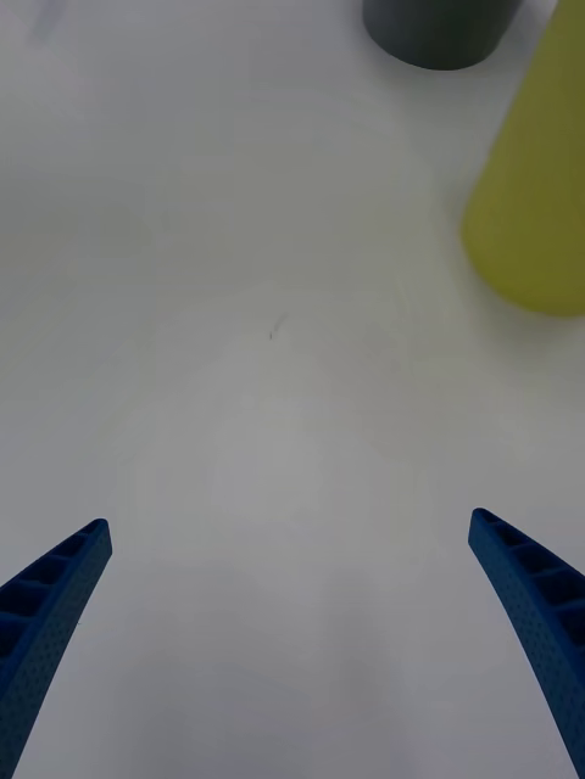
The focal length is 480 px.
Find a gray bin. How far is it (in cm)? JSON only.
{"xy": [440, 31], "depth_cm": 45.6}
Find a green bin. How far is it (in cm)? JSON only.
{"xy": [538, 183], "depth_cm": 31.7}
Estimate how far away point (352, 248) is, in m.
0.420
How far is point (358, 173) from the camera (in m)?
0.446
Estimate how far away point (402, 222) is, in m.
0.432
